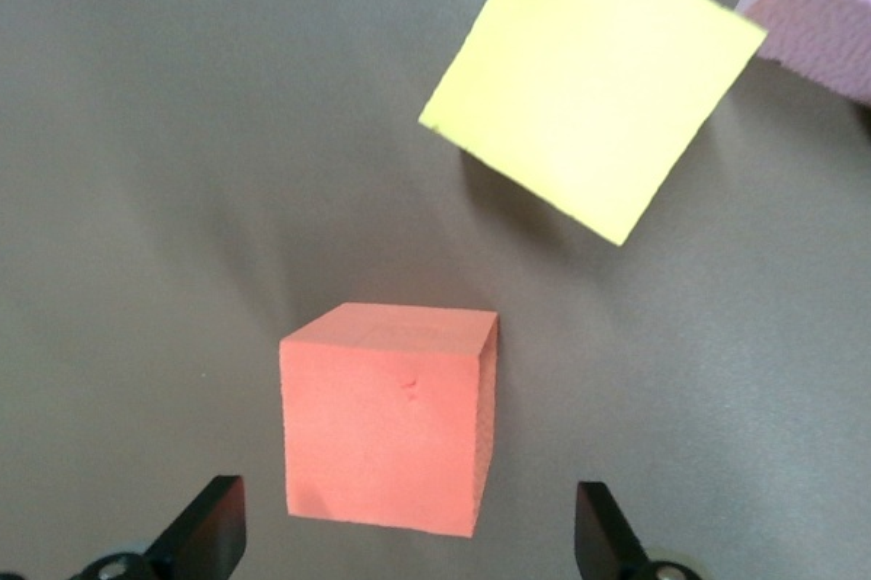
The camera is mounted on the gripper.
Prompt: Please say which is farther from the gripper's fingertips: the yellow block at pixel (x=592, y=66) or the red block at pixel (x=386, y=384).
Response: the yellow block

Prompt: Would moving the gripper to the right take it away from the deep pink block at pixel (x=828, y=0)?
Response: no

Prompt: To be placed on the deep pink block at pixel (x=828, y=0), does the red block at pixel (x=386, y=384) have to go down or up in the frame?
Response: up

